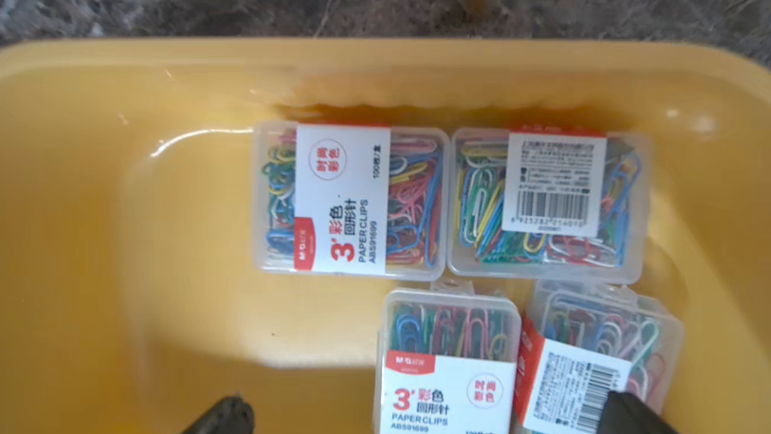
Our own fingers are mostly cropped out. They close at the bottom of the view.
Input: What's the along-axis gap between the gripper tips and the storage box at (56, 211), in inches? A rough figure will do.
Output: 2 in
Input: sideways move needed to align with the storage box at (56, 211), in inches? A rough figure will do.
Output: left 5 in
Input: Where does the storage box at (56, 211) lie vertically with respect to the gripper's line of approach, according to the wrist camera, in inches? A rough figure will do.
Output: up 1 in
